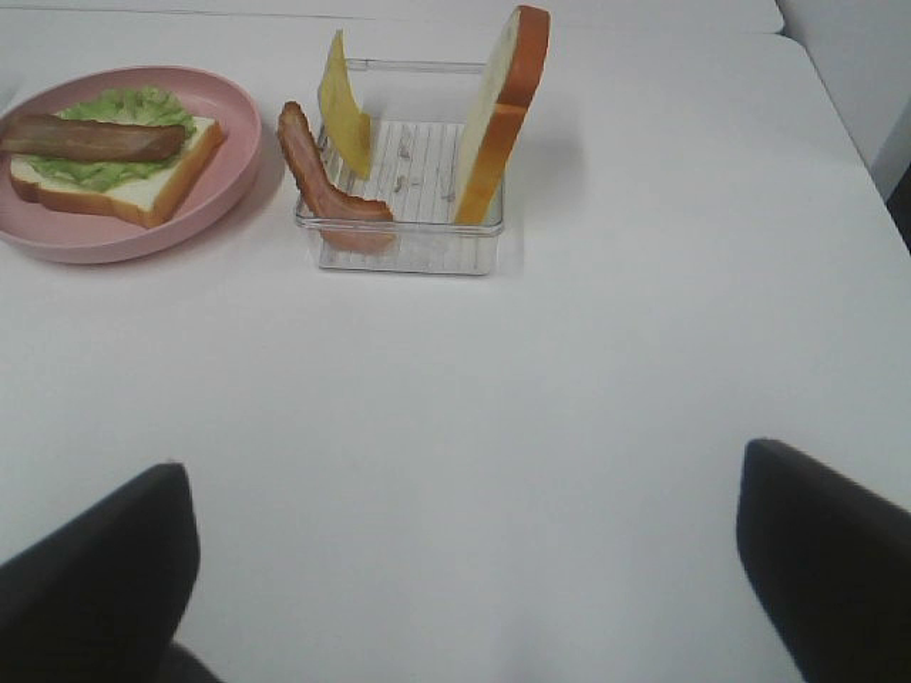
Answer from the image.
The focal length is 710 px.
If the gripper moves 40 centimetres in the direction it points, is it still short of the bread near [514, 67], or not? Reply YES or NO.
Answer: NO
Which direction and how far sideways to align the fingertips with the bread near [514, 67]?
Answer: right: 4.2 centimetres
